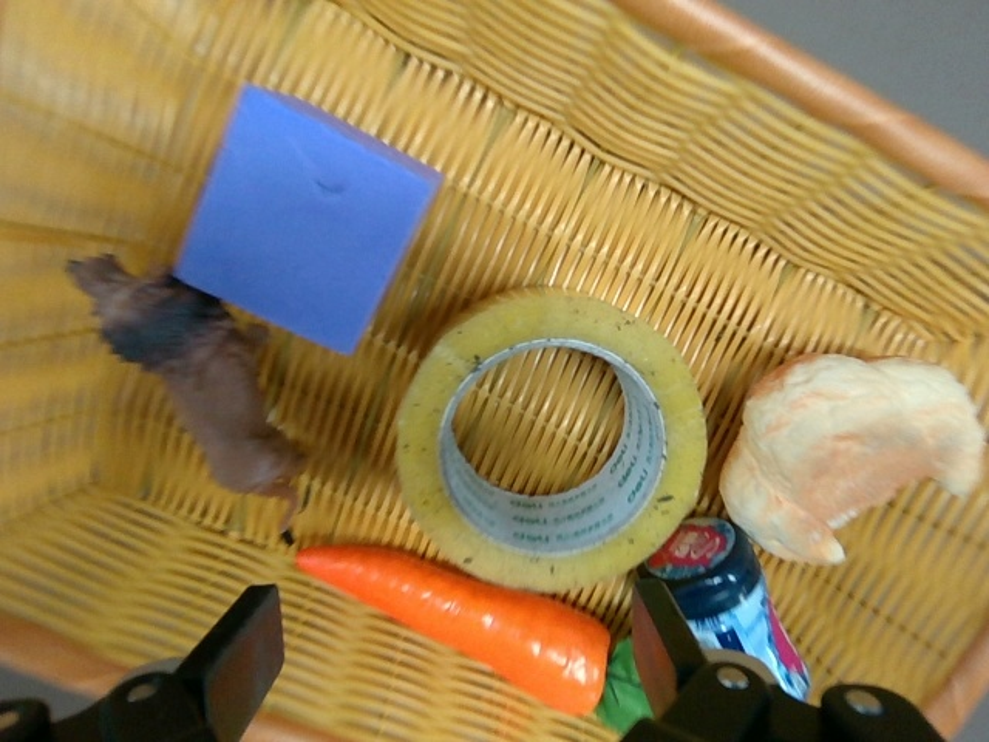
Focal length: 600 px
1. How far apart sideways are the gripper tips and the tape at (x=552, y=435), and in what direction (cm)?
right: 3.5 centimeters
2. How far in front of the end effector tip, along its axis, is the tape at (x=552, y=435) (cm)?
9.3 centimeters
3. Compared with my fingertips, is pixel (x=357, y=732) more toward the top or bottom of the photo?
bottom
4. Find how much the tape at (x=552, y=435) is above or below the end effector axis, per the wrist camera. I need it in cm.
up: 2.3 centimeters
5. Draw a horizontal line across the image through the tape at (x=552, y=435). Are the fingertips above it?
no
